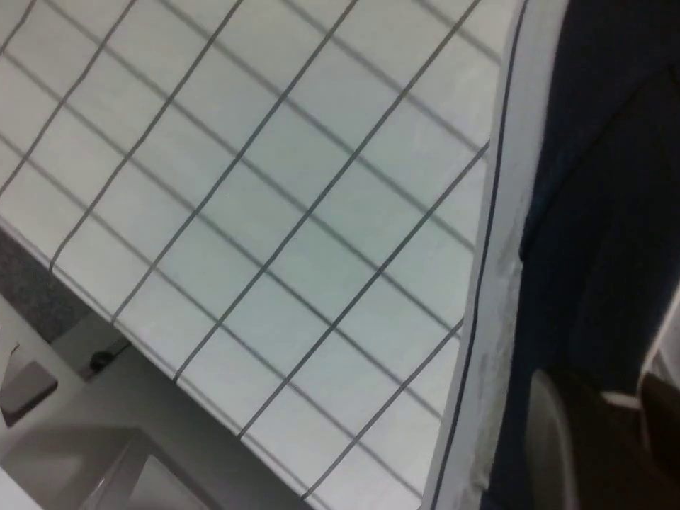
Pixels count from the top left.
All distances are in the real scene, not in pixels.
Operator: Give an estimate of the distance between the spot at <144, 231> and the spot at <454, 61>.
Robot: about 188 mm
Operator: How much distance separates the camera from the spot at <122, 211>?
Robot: about 357 mm
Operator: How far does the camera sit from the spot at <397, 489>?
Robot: about 342 mm
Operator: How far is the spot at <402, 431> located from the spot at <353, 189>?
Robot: about 129 mm
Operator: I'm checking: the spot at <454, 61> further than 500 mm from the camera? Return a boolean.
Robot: false
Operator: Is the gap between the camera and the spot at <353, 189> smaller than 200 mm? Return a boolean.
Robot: false
